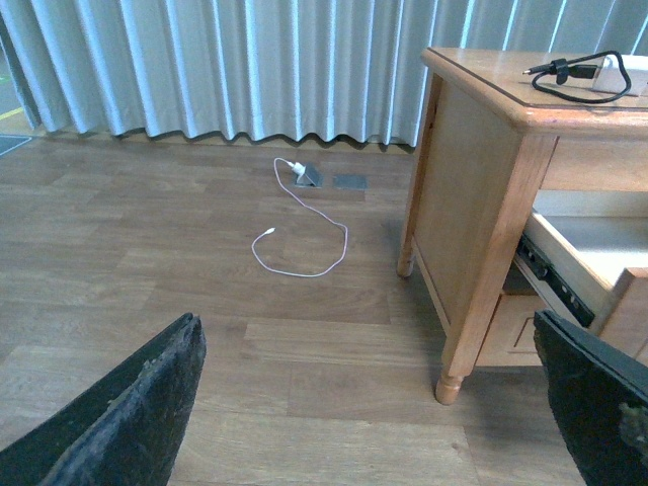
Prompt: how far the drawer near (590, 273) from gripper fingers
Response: 0.372m.

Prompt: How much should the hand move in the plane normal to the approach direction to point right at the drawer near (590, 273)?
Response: 0.245m right and 0.144m down.

